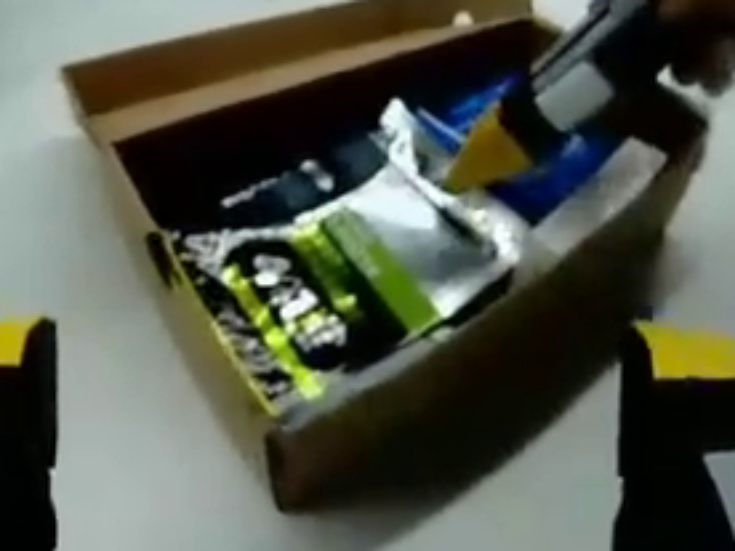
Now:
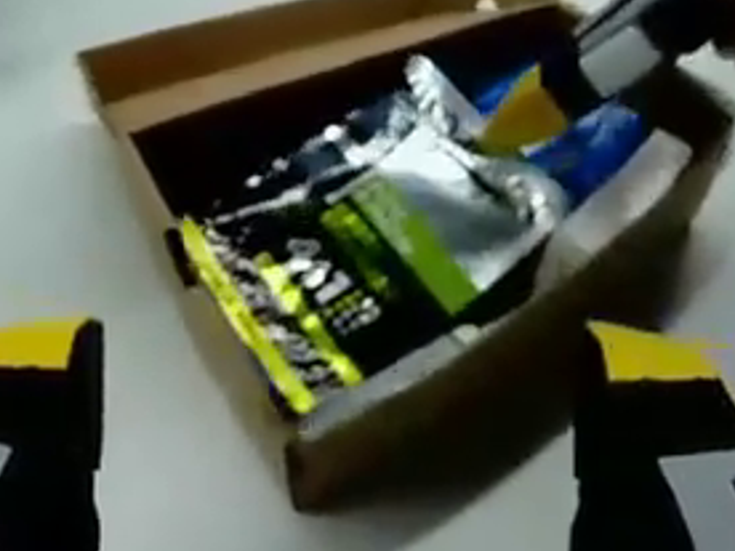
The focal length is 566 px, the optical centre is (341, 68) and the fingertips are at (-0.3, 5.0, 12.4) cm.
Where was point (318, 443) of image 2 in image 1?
[299, 434]
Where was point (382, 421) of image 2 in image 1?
[363, 413]
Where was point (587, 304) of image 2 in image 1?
[559, 307]
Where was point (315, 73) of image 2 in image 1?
[295, 85]
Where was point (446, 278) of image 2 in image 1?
[410, 302]
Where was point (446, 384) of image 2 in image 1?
[423, 378]
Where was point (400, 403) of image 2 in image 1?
[381, 394]
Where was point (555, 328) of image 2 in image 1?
[526, 327]
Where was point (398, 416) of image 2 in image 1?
[379, 408]
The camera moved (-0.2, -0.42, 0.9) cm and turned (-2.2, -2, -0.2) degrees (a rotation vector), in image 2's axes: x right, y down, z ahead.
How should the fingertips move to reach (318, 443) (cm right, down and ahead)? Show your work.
Same point in image 1: (299, 434)
Lens distortion: significant, but it mostly cancels in the depth
With the camera's turn undone = (299, 434) rotated by (2.2, 2, 0.2) degrees = (318, 403)
Parallax in y = 403 - 443 = -40 px
Pixels from centre = 403 - 68 = 335 px
Depth = (focal length * move down - pixels from centre * move ahead) / parallax = (566 * (-0.42) - 335 * 0.9) / (-40) = (-237.72 - 301.5) / (-40) = -539.22 / (-40) = 13.5 cm
Right of the camera ~ -0.6 cm
Down from the camera ~ 10.6 cm
Offset = (right, down, depth) - fingertips = (-0.6, 10.6, 13.5) - (-0.3, 5.0, 12.4) = (-0.3, 5.6, 1.1) cm
Between the fingers? no
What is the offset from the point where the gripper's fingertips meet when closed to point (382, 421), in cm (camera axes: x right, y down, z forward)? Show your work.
Same point in image 1: (363, 413)
Lens distortion: significant, but it mostly cancels in the depth
With the camera's turn undone = (363, 413) rotated by (2.2, 2, 0.2) degrees = (381, 385)
Parallax in y = 385 - 421 = -36 px
Pixels from centre = 385 - 68 = 317 px
Depth = (focal length * move down - pixels from centre * move ahead) / parallax = (566 * (-0.42) - 317 * 0.9) / (-36) = (-237.72 - 285.3) / (-36) = -523.02 / (-36) = 14.5 cm
Right of the camera ~ 1.2 cm
Down from the camera ~ 10.5 cm
Offset = (right, down, depth) - fingertips = (1.2, 10.5, 14.5) - (-0.3, 5.0, 12.4) = (1.5, 5.5, 2.1) cm
Between the fingers? no
